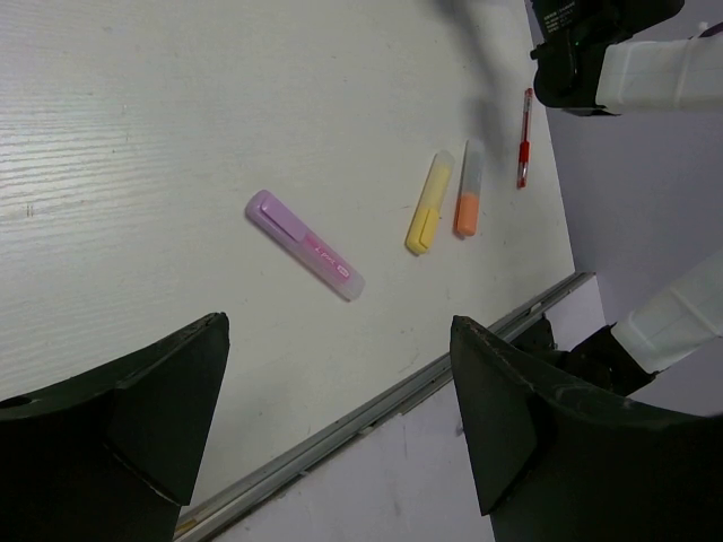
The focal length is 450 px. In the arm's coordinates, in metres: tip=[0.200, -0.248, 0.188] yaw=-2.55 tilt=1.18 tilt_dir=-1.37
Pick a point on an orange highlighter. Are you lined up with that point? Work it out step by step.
Orange highlighter: at (467, 192)
Where the gripper would land if lowered vertically: (158, 329)
Error right in the image ≈ 0.306 m
Error up in the image ≈ 0.153 m
Image right, in the arm's axes = (cos(yaw), sin(yaw)) = (cos(-2.55), sin(-2.55)) = (-0.830, -0.558)
Image up, in the arm's axes = (-sin(yaw), cos(yaw)) = (0.558, -0.830)
Move = error right × image right + error up × image up = 0.306 × (-0.830, -0.558) + 0.153 × (0.558, -0.830) = (-0.169, -0.298) m
Goal = tip + move = (0.200, -0.248) + (-0.169, -0.298) = (0.031, -0.546) m
Distance to move = √((-0.169)² + (-0.298)²) = 0.343 m
Lined up (within 0.02 m)? 0.343 ≥ 0.02, so no
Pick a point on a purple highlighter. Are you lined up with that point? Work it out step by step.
Purple highlighter: at (306, 244)
Where the gripper would land if lowered vertically: (158, 329)
Error right in the image ≈ 0.098 m
Error up in the image ≈ 0.065 m
Image right, in the arm's axes = (cos(yaw), sin(yaw)) = (cos(-2.55), sin(-2.55)) = (-0.830, -0.558)
Image up, in the arm's axes = (-sin(yaw), cos(yaw)) = (0.558, -0.830)
Move = error right × image right + error up × image up = 0.098 × (-0.830, -0.558) + 0.065 × (0.558, -0.830) = (-0.045, -0.109) m
Goal = tip + move = (0.200, -0.248) + (-0.045, -0.109) = (0.155, -0.357) m
Distance to move = √((-0.045)² + (-0.109)²) = 0.118 m
Lined up (within 0.02 m)? 0.118 ≥ 0.02, so no
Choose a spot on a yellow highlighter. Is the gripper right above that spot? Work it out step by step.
Yellow highlighter: at (427, 219)
Where the gripper would land if lowered vertically: (158, 329)
Error right in the image ≈ 0.238 m
Error up in the image ≈ 0.110 m
Image right, in the arm's axes = (cos(yaw), sin(yaw)) = (cos(-2.55), sin(-2.55)) = (-0.830, -0.558)
Image up, in the arm's axes = (-sin(yaw), cos(yaw)) = (0.558, -0.830)
Move = error right × image right + error up × image up = 0.238 × (-0.830, -0.558) + 0.110 × (0.558, -0.830) = (-0.136, -0.224) m
Goal = tip + move = (0.200, -0.248) + (-0.136, -0.224) = (0.064, -0.472) m
Distance to move = √((-0.136)² + (-0.224)²) = 0.262 m
Lined up (within 0.02 m)? 0.262 ≥ 0.02, so no
